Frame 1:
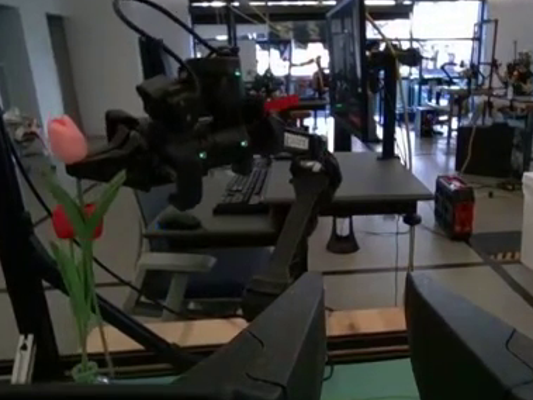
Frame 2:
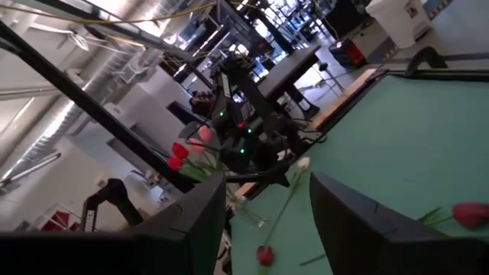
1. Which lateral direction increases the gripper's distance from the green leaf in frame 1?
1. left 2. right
2.
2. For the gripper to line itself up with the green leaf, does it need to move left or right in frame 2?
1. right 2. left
1.
